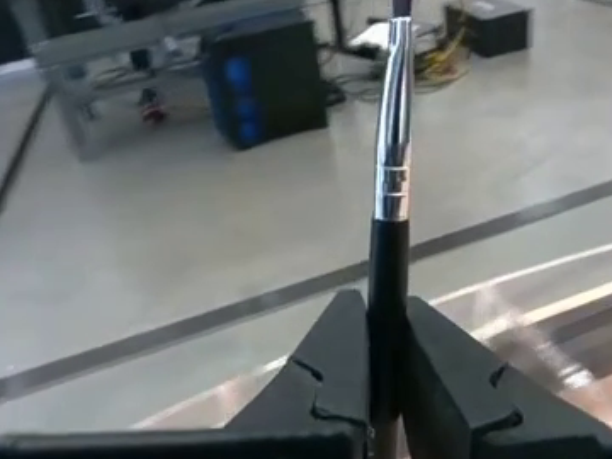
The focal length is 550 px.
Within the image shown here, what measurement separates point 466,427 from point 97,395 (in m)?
1.488

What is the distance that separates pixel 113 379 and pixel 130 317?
237 mm

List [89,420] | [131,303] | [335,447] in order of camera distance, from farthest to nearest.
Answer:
[131,303], [89,420], [335,447]

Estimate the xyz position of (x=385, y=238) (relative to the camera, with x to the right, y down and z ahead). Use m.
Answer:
(0.013, 0.001, 0.087)

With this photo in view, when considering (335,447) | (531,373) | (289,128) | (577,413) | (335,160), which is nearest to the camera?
(335,447)

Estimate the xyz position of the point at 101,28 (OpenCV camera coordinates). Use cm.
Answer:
(-85.5, -84.5, 233.8)

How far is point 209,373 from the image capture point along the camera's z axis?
138.5cm

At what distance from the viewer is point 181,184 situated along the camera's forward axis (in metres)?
2.255

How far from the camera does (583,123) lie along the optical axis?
2.097 metres

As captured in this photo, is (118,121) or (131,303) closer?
(131,303)

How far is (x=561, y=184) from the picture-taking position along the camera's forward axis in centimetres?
178.5

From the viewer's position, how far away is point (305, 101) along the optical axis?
2.382 metres

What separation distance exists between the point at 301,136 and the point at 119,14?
95.2 cm

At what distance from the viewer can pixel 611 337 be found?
0.196 meters

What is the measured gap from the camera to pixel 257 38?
2186mm

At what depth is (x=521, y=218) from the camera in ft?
5.493

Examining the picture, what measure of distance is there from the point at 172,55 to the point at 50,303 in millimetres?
1324

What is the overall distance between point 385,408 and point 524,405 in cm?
3.0

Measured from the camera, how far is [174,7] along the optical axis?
243.7 centimetres

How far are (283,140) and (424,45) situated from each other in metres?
1.036

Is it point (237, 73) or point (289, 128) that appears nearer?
point (237, 73)

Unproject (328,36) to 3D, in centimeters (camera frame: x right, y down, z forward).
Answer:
(13.4, -109.5, 310.4)

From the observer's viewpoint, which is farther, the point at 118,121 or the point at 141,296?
the point at 118,121
